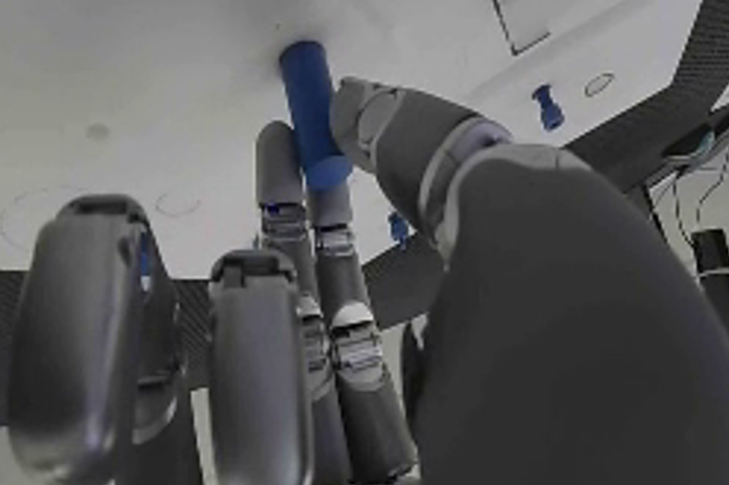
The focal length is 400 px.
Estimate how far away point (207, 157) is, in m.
0.166
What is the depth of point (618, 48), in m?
0.221
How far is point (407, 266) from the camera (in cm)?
51.9
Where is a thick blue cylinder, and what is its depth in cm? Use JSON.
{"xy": [324, 166], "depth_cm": 12.0}
